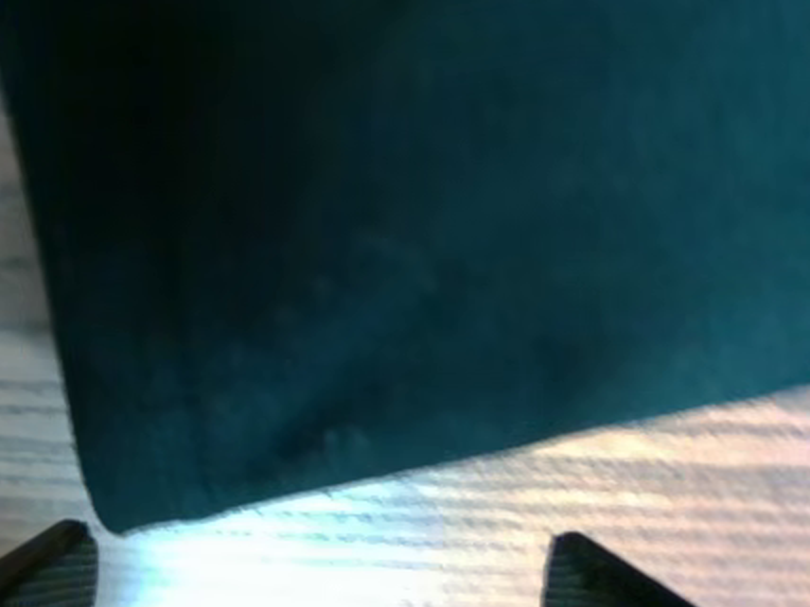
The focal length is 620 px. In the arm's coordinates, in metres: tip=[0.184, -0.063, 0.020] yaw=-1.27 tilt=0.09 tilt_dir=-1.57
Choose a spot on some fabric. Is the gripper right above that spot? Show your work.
Fabric: pixel (449, 229)
Spot straight below the gripper: (305, 429)
Error right in the image ≈ 0.025 m
Error up in the image ≈ 0.041 m
Image right, in the arm's axes = (cos(yaw), sin(yaw)) = (cos(-1.27), sin(-1.27)) = (0.296, -0.955)
Image up, in the arm's axes = (-sin(yaw), cos(yaw)) = (0.955, 0.296)
Move = error right · image right + error up · image up = 0.025 · (0.296, -0.955) + 0.041 · (0.955, 0.296) = (0.047, -0.012) m
Target = tip + move = (0.184, -0.063) + (0.047, -0.012) = (0.231, -0.075) m
Length of the move = √(0.047² + (-0.012)²) = 0.049 m
Lined up (within 0.02 m)? 0.049 ≥ 0.02, so no
